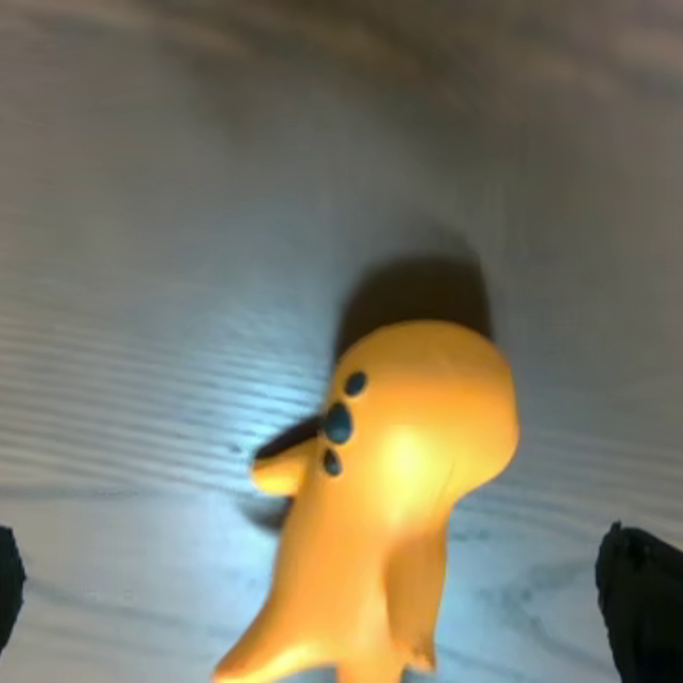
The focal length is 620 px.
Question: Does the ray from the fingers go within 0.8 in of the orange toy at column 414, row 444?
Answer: no

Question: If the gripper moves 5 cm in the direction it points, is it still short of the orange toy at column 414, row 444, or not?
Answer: yes

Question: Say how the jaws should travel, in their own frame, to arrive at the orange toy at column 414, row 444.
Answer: right by 1.4 in, then down by 1.5 in, then forward by 3.3 in

